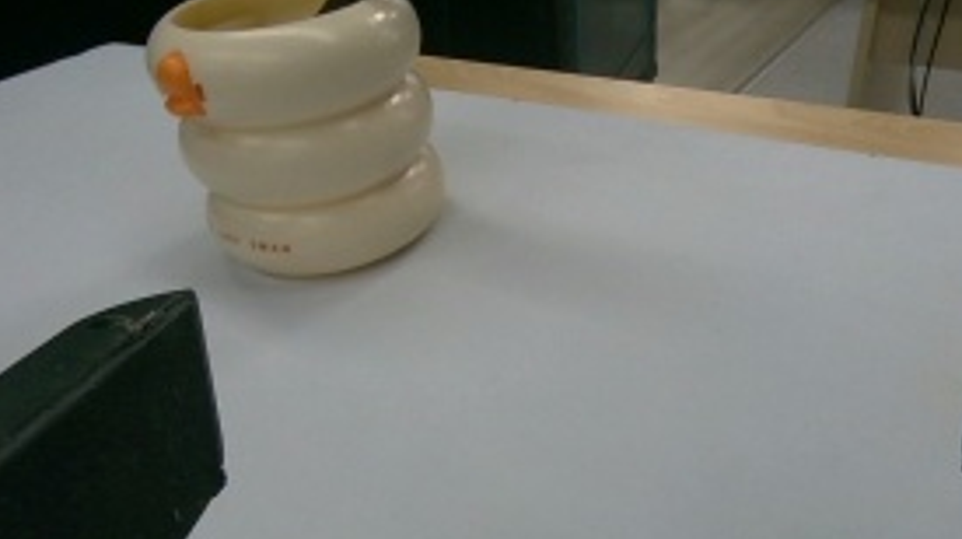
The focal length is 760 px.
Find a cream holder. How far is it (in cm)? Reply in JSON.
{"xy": [309, 120], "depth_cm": 27.5}
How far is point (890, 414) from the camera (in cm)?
22.8
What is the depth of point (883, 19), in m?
1.372
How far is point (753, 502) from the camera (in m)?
0.207
